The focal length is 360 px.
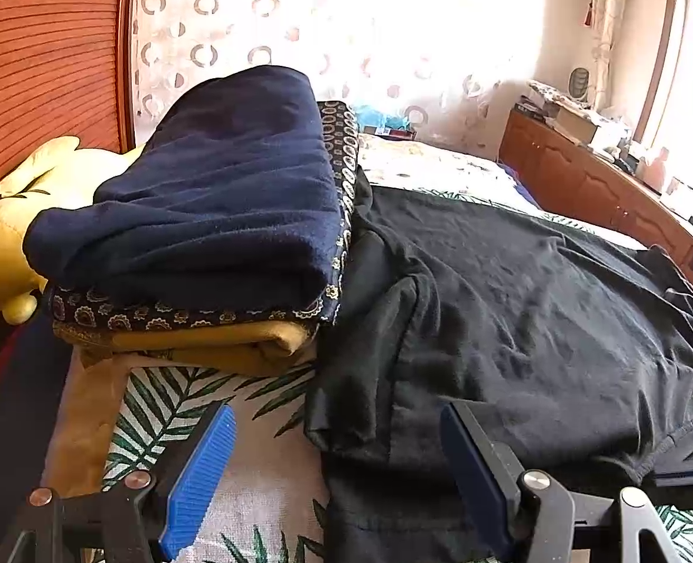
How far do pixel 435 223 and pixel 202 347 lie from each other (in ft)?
0.81

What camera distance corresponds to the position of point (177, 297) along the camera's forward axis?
15.4 centimetres

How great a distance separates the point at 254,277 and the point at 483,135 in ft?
7.43

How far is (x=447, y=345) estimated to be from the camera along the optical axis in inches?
7.68

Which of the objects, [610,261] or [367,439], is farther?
[610,261]

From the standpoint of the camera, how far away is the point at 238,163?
0.21 meters

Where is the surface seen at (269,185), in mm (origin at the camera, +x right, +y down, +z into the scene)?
(-42, -54, 195)

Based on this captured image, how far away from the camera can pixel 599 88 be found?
4.944 feet

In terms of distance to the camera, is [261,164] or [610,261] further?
[610,261]

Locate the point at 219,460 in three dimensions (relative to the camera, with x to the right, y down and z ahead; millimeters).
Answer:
(-38, 53, 94)

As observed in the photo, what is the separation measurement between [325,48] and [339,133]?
5.747ft

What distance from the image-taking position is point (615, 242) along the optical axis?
1.406 ft

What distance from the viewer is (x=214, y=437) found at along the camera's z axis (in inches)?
3.67

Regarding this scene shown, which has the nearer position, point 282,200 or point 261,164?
point 282,200

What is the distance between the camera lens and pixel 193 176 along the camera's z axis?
0.20 m

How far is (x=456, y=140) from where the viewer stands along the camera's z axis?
6.676 feet

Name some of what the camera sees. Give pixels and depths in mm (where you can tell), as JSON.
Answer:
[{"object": "wooden sideboard", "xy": [605, 181], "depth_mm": 1332}, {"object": "reddish wooden slatted wardrobe", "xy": [45, 35]}, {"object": "yellow plush toy", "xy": [2, 229]}, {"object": "palm-leaf printed sheet", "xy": [252, 516], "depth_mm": 124}]

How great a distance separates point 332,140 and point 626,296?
1.100 feet
